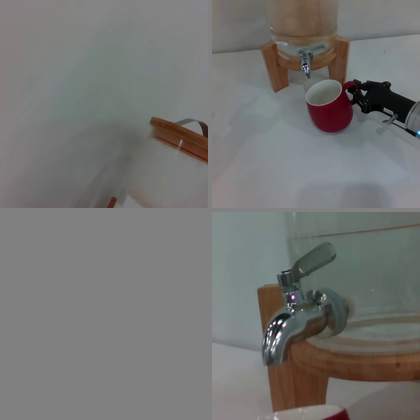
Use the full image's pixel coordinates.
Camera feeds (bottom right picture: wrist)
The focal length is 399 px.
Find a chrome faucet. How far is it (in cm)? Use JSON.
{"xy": [296, 324], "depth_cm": 24.3}
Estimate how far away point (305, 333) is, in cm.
24.7
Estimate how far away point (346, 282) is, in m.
0.26
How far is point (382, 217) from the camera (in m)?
0.25
